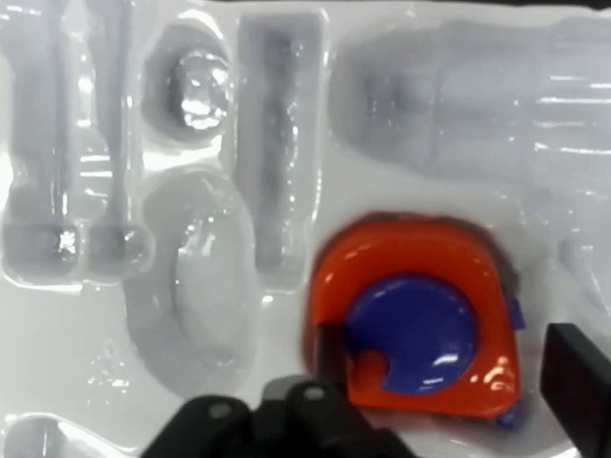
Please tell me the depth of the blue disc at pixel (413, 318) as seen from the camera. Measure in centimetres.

15.7 cm

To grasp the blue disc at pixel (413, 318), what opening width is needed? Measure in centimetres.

3.4 cm

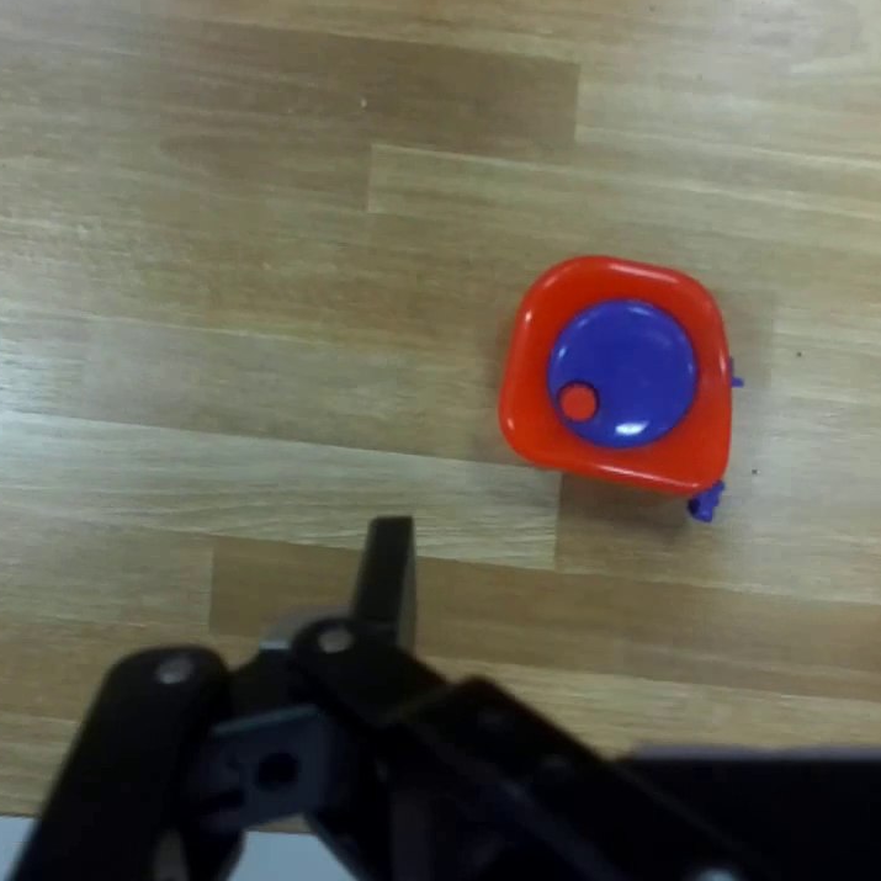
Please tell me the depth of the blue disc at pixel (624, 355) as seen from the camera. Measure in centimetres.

20.5 cm

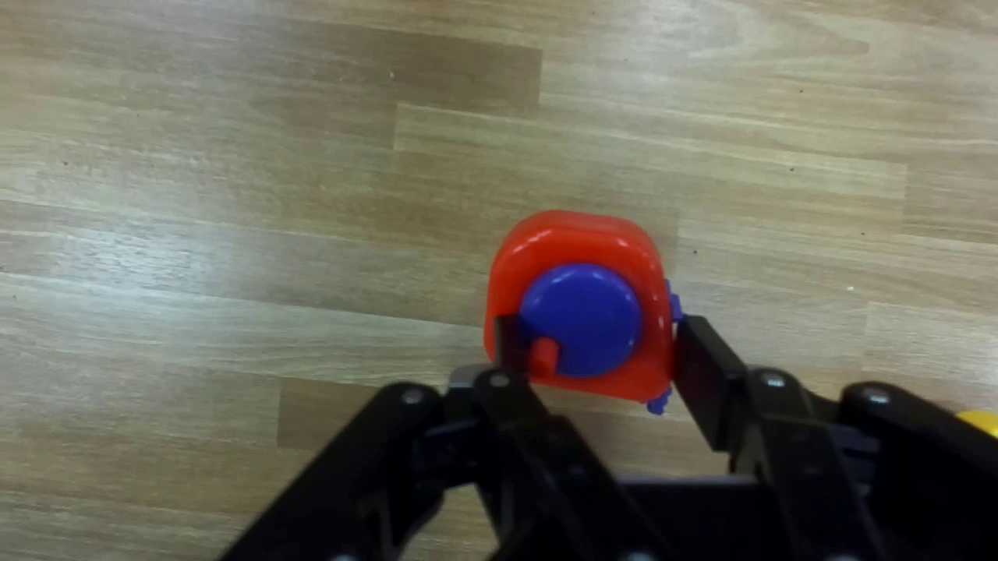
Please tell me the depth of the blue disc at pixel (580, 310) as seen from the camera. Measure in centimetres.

16.2 cm

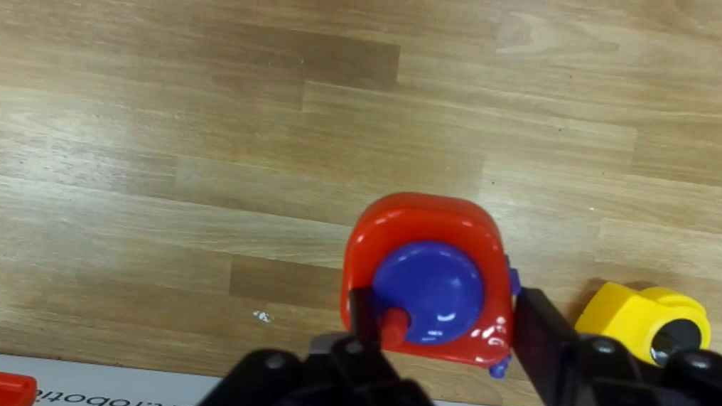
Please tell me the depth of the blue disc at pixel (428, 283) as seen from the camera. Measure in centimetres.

15.7 cm

